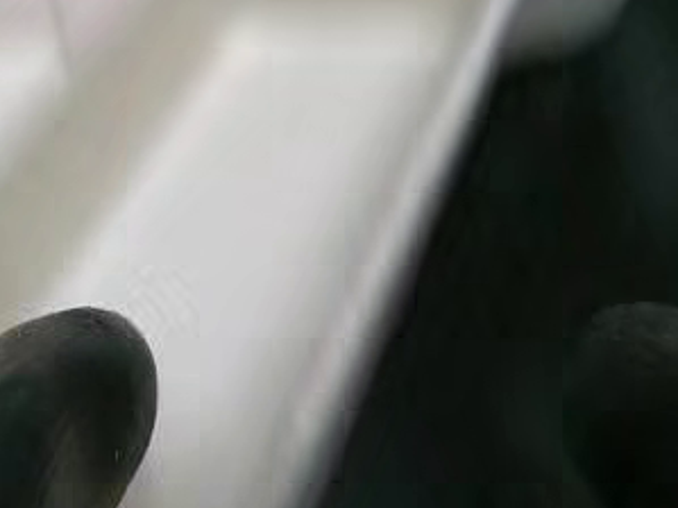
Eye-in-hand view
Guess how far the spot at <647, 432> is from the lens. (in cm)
approximately 8.1 cm
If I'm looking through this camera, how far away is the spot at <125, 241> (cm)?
approximately 15.9 cm
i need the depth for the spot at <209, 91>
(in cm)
approximately 18.7 cm
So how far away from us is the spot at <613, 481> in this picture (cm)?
approximately 8.5 cm
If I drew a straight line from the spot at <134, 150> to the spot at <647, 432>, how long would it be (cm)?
approximately 11.8 cm
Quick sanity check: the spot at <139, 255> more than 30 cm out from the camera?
no
